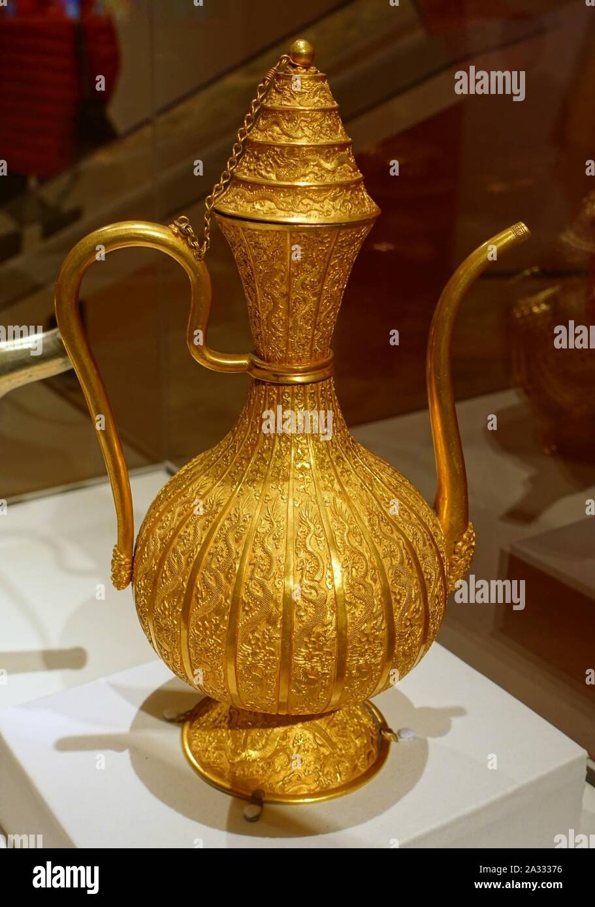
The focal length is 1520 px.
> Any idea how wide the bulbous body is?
Somewhere near 11.8 centimetres.
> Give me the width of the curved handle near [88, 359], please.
I'd put it at 7.0 centimetres.
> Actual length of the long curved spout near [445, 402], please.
13.5 centimetres end to end.
